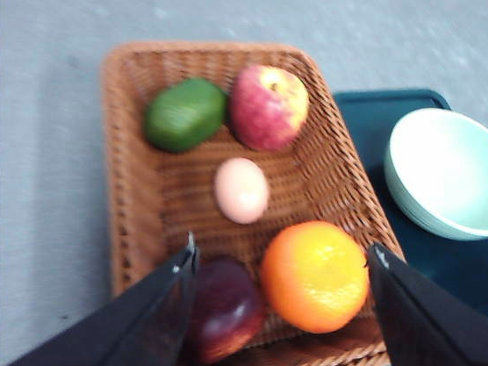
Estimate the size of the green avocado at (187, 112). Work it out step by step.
True size ≈ 7.6 cm
Edge pixels: (147, 137), (223, 92)
Apparent size = √((223 - 147)² + (137 - 92)²) = 88 px
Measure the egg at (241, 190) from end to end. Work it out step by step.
True size ≈ 5.5 cm
Edge pixels: (241, 158), (241, 223)
Apparent size = 223 - 158 = 65 px
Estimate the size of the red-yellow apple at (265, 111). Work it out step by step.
True size ≈ 7.7 cm
Edge pixels: (254, 148), (280, 68)
Apparent size = √((280 - 254)² + (148 - 68)²) = 84 px
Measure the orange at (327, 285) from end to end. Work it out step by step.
True size ≈ 7.6 cm
Edge pixels: (270, 242), (359, 309)
Apparent size = √((359 - 270)² + (309 - 242)²) = 111 px
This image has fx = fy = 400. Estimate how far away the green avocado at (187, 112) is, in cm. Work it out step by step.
Depth = focal length · true size / apparent size = 400 · 7.6 / 88 = 34.5 cm
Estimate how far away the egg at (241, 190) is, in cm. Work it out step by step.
Depth = focal length · true size / apparent size = 400 · 5.5 / 65 = 33.8 cm
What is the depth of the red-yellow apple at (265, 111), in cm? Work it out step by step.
Depth = focal length · true size / apparent size = 400 · 7.7 / 84 = 36.7 cm
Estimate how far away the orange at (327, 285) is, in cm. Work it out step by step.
Depth = focal length · true size / apparent size = 400 · 7.6 / 111 = 27.4 cm
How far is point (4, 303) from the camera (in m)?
0.277
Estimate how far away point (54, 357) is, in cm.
7.1
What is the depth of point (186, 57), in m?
0.372
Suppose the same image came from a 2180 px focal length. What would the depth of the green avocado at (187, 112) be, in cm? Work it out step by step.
Depth = focal length · true size / apparent size = 2180 · 7.6 / 88 = 188.3 cm
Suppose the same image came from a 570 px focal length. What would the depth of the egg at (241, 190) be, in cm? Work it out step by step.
Depth = focal length · true size / apparent size = 570 · 5.5 / 65 = 48.2 cm
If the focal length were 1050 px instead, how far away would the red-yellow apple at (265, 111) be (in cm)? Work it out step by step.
Depth = focal length · true size / apparent size = 1050 · 7.7 / 84 = 96.2 cm
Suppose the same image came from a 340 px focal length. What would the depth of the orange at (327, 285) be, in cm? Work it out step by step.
Depth = focal length · true size / apparent size = 340 · 7.6 / 111 = 23.3 cm
